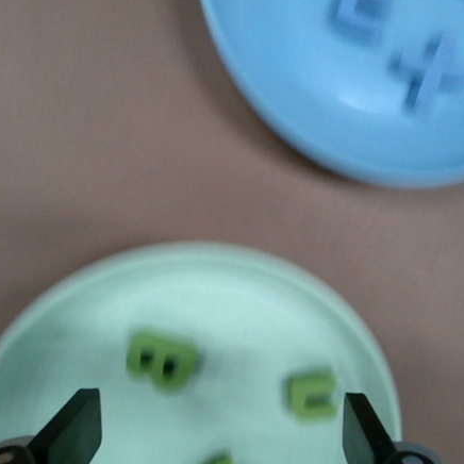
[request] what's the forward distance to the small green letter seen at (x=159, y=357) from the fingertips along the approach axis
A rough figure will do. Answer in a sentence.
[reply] The fingertips would come level with the small green letter seen at (x=159, y=357) after a forward move of 29 millimeters.
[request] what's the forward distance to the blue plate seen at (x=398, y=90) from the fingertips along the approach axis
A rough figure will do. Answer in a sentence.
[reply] The fingertips would come level with the blue plate after a forward move of 52 millimeters.
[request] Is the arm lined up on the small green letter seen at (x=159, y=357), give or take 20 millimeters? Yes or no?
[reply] no
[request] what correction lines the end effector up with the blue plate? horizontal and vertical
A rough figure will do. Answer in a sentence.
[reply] Lining the jaws up with the blue plate requires a translation of 84 millimeters to the right and 140 millimeters up.
